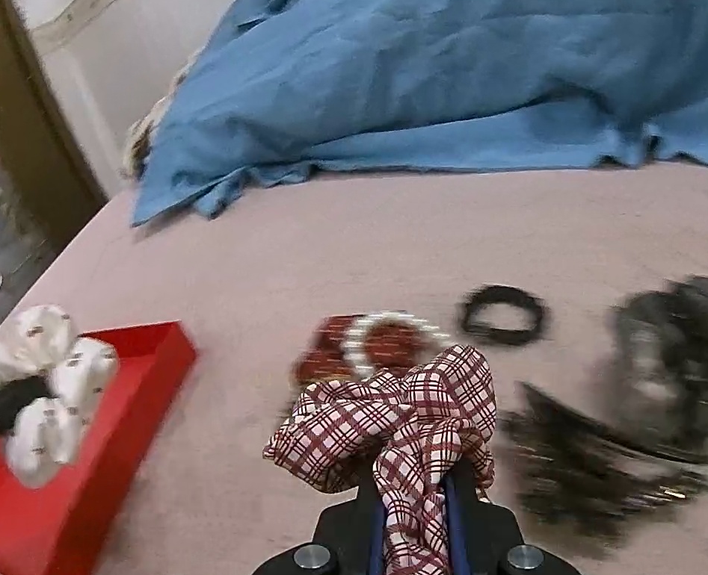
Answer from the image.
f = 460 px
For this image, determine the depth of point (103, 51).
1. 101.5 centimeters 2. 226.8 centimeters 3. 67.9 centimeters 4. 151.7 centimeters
1.
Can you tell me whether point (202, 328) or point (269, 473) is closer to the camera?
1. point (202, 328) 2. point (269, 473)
2.
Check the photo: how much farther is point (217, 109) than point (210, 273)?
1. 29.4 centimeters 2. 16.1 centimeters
2.
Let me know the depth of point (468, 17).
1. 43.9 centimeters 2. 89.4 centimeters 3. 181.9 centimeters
1.
